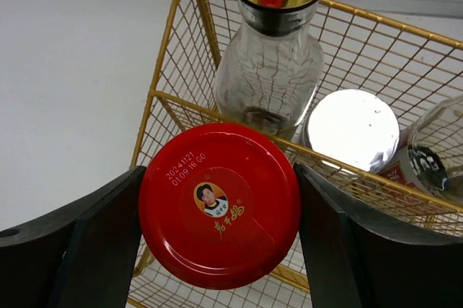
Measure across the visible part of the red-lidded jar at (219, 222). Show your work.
True size ≈ 6.1 cm
Edge pixels: (219, 124), (219, 288)
Apparent size = 288 - 124 = 164 px
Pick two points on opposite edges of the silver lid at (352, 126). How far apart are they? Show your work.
True size ≈ 5.6 cm
Edge pixels: (312, 110), (397, 144)
Apparent size = √((397 - 312)² + (144 - 110)²) = 92 px
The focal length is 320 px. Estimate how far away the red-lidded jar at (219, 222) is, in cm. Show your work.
Depth = focal length × true size / apparent size = 320 × 6.1 / 164 = 11.9 cm
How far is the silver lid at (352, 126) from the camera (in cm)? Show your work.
Depth = focal length × true size / apparent size = 320 × 5.6 / 92 = 19.5 cm
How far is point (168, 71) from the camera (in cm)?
43.2
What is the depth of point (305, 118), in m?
0.21
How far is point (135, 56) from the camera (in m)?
0.44
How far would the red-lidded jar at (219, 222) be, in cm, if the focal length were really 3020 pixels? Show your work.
Depth = focal length × true size / apparent size = 3020 × 6.1 / 164 = 112.3 cm
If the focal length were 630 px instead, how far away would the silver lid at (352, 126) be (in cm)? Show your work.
Depth = focal length × true size / apparent size = 630 × 5.6 / 92 = 38.3 cm
